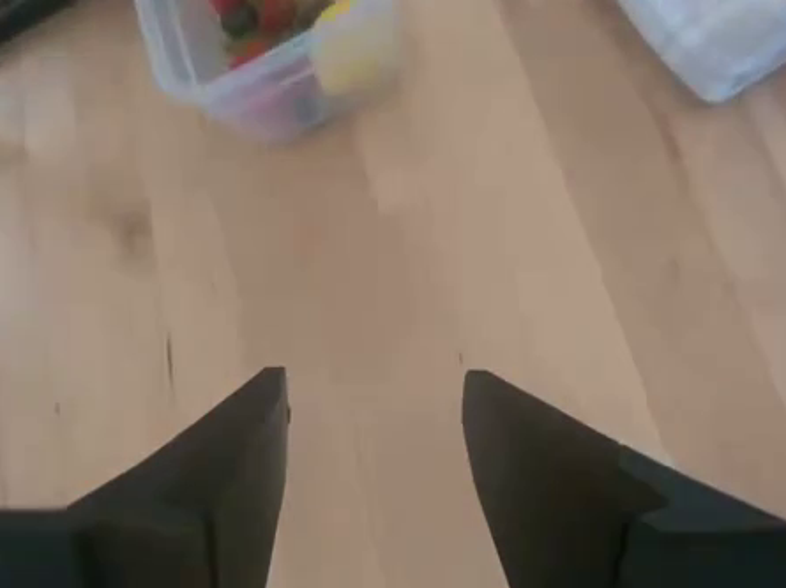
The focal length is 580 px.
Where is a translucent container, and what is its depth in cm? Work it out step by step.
Position in the image: (295, 87)
Edges: (154, 70), (394, 70)
Span in the image = 394 - 154 = 240 px
Actual span ≈ 12.3 cm
Distance = focal length × actual span / span in the image = 580 × 12.3 / 240 = 29.7 cm
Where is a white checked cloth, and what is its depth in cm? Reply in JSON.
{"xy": [723, 41], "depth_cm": 24.2}
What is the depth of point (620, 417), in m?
0.257
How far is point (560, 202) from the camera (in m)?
0.283
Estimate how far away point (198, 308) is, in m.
0.344
